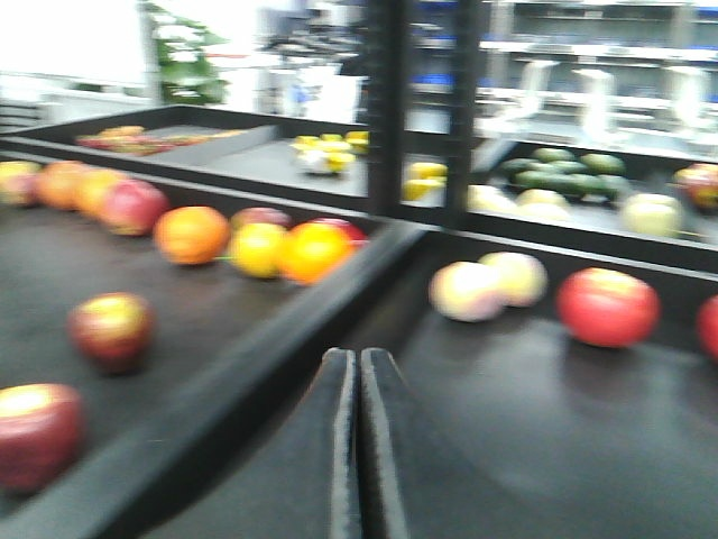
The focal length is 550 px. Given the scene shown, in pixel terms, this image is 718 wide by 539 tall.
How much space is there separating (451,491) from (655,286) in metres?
0.790

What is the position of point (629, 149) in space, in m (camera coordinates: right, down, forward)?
(0.696, -0.268, 1.427)

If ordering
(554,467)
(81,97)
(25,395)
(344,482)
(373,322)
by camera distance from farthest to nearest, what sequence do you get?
(81,97) → (373,322) → (554,467) → (25,395) → (344,482)

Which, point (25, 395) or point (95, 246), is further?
point (95, 246)

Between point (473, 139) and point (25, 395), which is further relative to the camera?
point (473, 139)

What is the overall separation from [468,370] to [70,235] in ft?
2.422

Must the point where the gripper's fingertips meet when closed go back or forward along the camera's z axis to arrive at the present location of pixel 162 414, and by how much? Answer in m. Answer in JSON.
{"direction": "forward", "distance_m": 0.316}

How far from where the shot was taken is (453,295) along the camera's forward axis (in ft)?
2.308

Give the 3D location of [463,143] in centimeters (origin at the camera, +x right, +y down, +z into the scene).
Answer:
(16.0, -16.7, 83.5)

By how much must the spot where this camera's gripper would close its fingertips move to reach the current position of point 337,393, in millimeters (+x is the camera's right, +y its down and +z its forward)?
(-4, -6, -25)

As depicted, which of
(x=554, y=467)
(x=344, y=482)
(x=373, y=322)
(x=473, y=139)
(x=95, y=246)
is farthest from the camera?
(x=95, y=246)

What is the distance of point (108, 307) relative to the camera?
57.3 centimetres

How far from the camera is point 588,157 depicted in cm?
143.9

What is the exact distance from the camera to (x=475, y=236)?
33.52 inches

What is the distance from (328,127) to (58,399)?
4.698 feet

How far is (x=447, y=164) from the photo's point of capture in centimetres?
85.5

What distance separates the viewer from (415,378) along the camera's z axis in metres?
0.609

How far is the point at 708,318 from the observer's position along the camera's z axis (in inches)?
26.16

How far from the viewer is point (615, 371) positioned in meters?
0.642

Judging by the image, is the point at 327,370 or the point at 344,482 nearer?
the point at 344,482

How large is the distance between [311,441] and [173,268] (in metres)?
0.830

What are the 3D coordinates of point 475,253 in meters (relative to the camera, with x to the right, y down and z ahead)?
(0.179, -0.002, 0.846)

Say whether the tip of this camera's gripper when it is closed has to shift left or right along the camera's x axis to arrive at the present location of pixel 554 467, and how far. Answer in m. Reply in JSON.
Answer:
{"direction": "right", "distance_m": 0.174}

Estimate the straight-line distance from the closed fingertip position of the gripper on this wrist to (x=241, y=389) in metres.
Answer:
0.372

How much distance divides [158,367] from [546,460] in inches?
16.01

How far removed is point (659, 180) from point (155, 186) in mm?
1146

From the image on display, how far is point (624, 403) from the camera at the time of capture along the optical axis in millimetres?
585
